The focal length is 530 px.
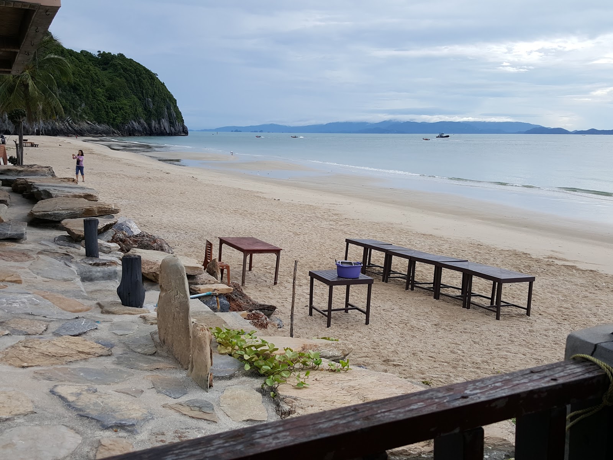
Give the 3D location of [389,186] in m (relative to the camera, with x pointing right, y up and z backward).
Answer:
(4.51, 2.35, -28.89)

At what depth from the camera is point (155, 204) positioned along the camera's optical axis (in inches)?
615

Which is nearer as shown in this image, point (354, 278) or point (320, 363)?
point (320, 363)

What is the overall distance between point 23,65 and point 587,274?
10705mm

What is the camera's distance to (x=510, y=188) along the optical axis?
30812 mm

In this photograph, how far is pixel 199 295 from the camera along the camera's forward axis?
6281 mm

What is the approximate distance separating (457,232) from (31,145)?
35.2 metres

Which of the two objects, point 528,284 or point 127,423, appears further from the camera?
point 528,284

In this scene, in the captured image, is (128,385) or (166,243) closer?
(128,385)

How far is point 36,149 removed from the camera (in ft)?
123

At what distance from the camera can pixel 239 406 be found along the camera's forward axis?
3.06 meters

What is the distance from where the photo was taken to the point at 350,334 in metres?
6.74

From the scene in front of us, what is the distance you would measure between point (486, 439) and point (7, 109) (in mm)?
23706

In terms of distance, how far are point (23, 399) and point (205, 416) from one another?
95cm

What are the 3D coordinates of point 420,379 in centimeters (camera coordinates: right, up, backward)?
(114, -149, -531)

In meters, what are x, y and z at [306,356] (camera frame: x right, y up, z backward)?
(0.00, -0.93, -3.91)

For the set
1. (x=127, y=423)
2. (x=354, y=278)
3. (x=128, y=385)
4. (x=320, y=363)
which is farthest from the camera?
(x=354, y=278)

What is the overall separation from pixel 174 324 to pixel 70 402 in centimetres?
102

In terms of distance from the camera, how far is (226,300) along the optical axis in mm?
6668

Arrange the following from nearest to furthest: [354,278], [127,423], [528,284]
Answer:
1. [127,423]
2. [354,278]
3. [528,284]

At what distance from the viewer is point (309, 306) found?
24.8ft

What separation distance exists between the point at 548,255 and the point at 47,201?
1074 cm

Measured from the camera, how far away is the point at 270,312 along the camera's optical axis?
22.8ft
